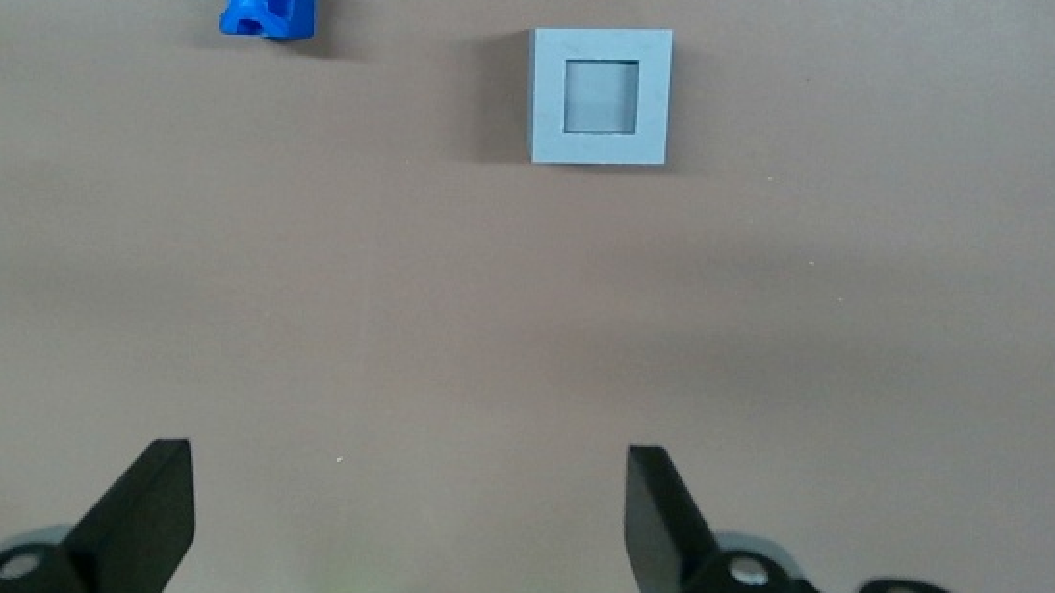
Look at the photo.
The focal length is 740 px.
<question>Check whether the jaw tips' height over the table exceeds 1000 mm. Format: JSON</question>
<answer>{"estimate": false}</answer>
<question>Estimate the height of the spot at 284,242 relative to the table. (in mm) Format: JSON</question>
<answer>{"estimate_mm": 0}</answer>
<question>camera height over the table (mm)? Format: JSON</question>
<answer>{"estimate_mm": 577}</answer>
